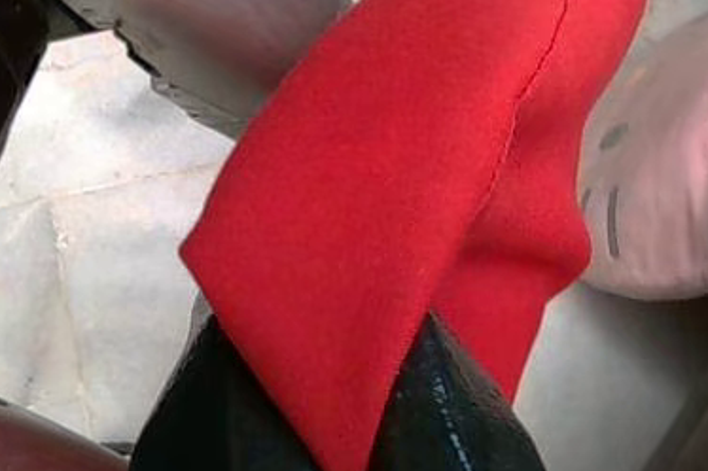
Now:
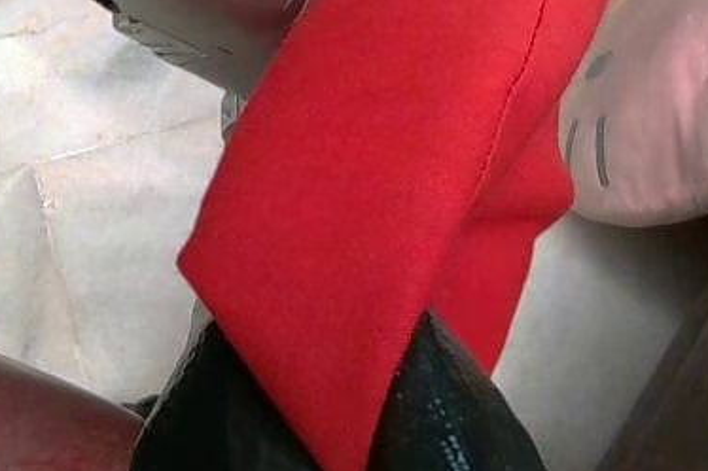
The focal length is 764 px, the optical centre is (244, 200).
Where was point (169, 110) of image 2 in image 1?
[187, 153]
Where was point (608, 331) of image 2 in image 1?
[611, 402]
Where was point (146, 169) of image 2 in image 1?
[161, 209]
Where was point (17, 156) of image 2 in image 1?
[36, 188]
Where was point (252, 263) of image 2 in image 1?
on the gripper
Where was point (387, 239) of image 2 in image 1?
on the gripper
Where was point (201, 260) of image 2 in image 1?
on the gripper
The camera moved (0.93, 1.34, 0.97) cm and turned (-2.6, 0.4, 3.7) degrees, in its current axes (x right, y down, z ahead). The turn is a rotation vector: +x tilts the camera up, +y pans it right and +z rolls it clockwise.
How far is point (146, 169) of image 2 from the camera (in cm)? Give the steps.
Same point in image 1: (161, 209)
Lens distortion: small
With the camera's turn undone = (161, 209) rotated by (2.6, -0.4, -3.7) degrees = (155, 180)
Shift in y = 180 - 169 = 11 px
Pixels from centre = 180 - 200 = -20 px
Depth = (focal length * move down - pixels from centre * move ahead) / shift = (764 * 1.34 - (-20) * 0.97) / 11 = (1023.76 - (-19.4)) / 11 = 1043.16 / 11 = 94.8 cm
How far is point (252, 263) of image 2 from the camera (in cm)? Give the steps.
Same point in image 1: it moves with the camera, so can't triangulate
Depth ≈ 6.8 cm
